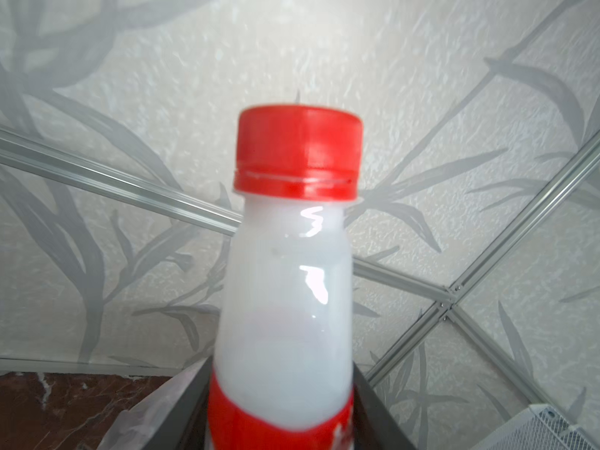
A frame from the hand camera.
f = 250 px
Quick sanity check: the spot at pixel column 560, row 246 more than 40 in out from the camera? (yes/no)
No.
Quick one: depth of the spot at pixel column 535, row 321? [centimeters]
61.2 cm.
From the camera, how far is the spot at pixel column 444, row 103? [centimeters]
44.7 cm.
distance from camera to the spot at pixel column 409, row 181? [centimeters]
51.2 cm.
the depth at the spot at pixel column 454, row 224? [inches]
24.4 in.
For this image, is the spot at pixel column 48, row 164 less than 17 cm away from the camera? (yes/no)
No.
